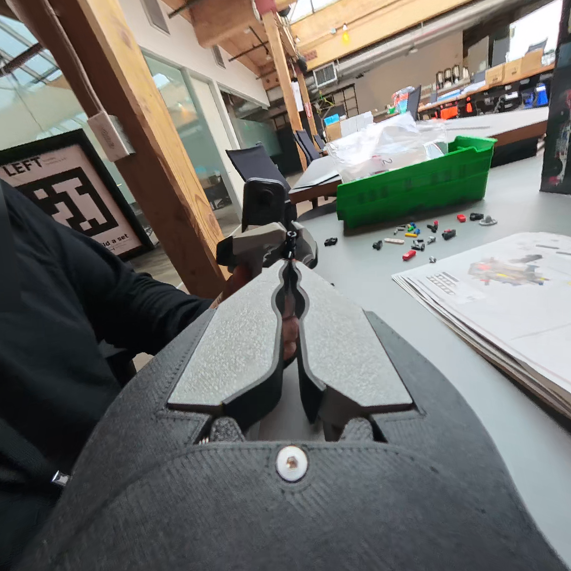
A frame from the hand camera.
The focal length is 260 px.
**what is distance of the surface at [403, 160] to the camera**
Roughly 58 cm from the viewpoint.

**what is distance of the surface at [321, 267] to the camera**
Roughly 47 cm from the viewpoint.

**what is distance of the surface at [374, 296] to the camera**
Roughly 34 cm from the viewpoint.

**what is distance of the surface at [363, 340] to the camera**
Roughly 8 cm from the viewpoint.

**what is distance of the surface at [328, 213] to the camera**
Roughly 77 cm from the viewpoint.

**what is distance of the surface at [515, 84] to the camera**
Roughly 232 cm from the viewpoint.

